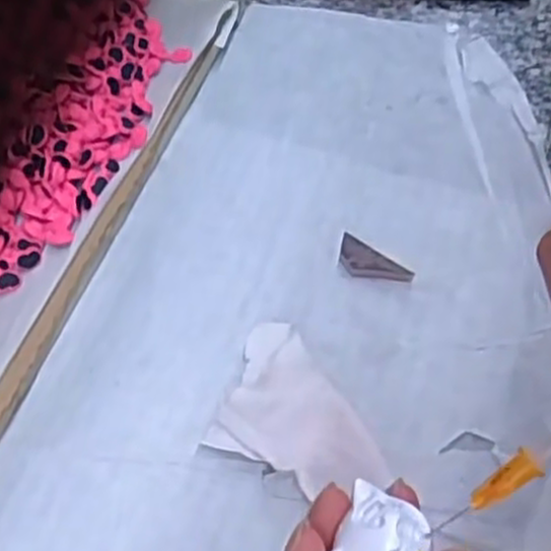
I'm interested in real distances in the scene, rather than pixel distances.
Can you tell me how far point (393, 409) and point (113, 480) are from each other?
0.397 feet

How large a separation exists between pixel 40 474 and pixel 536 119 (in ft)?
1.075

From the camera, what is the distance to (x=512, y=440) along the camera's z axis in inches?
13.28

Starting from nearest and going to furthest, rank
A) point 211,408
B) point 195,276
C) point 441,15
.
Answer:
point 211,408, point 195,276, point 441,15

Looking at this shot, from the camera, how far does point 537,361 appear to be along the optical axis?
0.364 meters

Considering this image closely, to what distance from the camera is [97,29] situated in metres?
0.442

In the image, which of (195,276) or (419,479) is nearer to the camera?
(419,479)

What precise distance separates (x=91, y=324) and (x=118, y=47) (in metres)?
0.163

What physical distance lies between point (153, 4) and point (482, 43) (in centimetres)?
20.8

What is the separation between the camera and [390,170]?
1.390 ft

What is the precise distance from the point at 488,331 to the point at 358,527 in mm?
206

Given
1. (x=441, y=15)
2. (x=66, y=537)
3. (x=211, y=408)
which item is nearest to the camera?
(x=66, y=537)

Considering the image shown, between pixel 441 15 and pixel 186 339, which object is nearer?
pixel 186 339

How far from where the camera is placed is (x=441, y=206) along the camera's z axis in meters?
0.407

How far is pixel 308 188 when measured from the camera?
16.40 inches

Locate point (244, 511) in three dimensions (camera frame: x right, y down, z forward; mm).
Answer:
(-13, 94, 319)

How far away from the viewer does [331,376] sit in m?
0.351

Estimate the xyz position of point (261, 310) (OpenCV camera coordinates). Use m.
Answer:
(-0.007, 0.016, 0.369)

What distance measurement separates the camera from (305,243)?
392 millimetres

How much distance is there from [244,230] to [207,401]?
9.3 centimetres

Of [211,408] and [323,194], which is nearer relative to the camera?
[211,408]

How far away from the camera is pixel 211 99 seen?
0.456 meters

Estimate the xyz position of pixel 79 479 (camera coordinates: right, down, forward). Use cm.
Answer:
(-7.9, 8.2, 32.2)
